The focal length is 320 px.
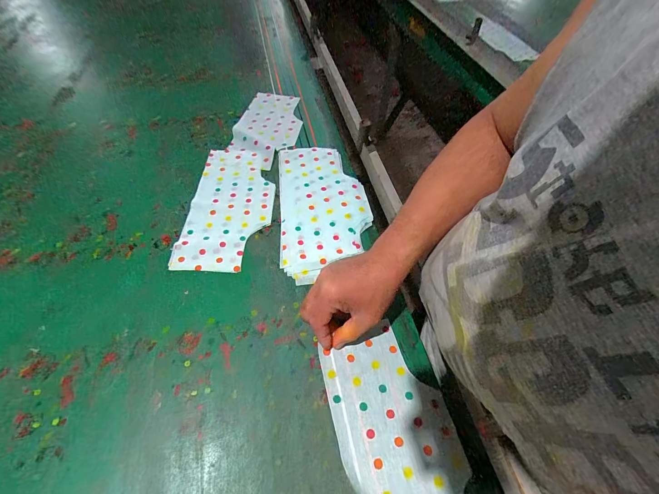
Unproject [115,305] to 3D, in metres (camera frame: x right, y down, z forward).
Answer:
(-0.297, 0.081, 0.439)

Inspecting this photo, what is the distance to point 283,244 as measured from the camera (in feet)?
1.650

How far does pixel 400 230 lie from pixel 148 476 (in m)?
0.382

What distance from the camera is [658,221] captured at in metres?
0.171

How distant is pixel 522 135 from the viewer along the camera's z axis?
31.5 cm

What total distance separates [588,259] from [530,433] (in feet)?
0.501

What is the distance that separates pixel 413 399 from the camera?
375 millimetres

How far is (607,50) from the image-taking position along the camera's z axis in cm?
21.4

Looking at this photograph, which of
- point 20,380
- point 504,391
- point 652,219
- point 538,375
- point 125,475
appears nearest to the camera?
point 652,219

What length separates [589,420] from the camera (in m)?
0.208

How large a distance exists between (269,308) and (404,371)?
195mm

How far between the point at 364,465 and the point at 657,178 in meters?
0.344

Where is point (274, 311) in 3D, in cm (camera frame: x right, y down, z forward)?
(-7.5, 8.9, 43.8)

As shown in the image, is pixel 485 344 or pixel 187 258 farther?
pixel 187 258

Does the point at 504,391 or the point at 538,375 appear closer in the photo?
the point at 538,375

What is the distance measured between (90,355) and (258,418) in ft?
0.759

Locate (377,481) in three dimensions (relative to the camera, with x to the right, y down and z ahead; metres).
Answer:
(0.049, 0.241, 0.326)

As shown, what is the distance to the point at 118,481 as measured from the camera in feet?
1.056

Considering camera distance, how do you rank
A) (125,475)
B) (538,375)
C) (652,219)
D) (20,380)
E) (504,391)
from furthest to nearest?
1. (20,380)
2. (125,475)
3. (504,391)
4. (538,375)
5. (652,219)

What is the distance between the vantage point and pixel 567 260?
0.215 m

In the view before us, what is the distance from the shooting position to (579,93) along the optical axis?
22.7 cm

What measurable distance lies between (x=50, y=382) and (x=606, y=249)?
558 mm

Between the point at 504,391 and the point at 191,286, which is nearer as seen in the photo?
the point at 504,391
